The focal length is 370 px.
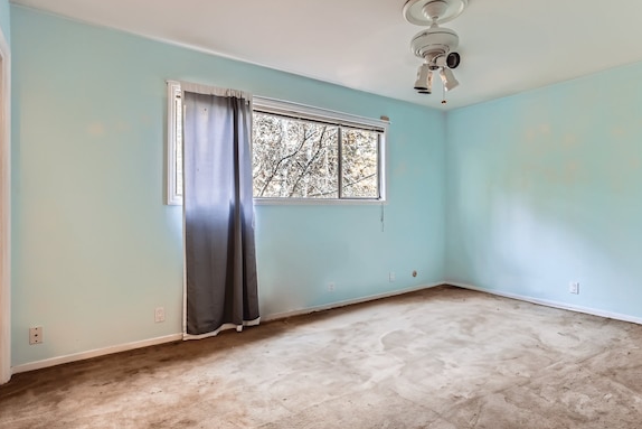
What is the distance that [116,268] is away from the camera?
2.87 metres

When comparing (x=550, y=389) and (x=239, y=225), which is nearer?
(x=550, y=389)

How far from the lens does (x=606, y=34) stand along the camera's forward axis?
288 cm

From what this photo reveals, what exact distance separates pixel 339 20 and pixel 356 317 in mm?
2682

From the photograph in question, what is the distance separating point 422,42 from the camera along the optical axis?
8.84 ft

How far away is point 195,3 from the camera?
8.14 ft

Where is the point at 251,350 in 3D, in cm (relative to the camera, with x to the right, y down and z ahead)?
(-54, 106, 293)

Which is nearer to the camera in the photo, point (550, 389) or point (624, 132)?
point (550, 389)

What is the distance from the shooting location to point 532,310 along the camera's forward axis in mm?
3996

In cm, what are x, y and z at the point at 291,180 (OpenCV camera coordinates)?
(-31, -35, 390)

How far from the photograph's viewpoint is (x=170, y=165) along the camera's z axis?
3090 millimetres

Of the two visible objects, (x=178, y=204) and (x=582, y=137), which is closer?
(x=178, y=204)

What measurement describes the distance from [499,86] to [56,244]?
14.6 ft

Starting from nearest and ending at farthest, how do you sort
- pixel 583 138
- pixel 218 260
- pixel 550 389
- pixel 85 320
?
pixel 550 389, pixel 85 320, pixel 218 260, pixel 583 138

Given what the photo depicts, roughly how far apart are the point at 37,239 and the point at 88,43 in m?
1.45

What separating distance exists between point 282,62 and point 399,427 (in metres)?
3.04

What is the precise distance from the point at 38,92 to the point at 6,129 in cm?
39

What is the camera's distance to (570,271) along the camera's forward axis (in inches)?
159

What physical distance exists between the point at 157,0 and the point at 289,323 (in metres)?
2.81

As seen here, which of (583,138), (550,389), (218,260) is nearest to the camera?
(550,389)

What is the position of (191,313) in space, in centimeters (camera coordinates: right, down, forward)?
(-109, 83, 316)

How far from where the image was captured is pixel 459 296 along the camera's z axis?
463 centimetres

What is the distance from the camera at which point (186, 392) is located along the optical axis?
2.26 meters
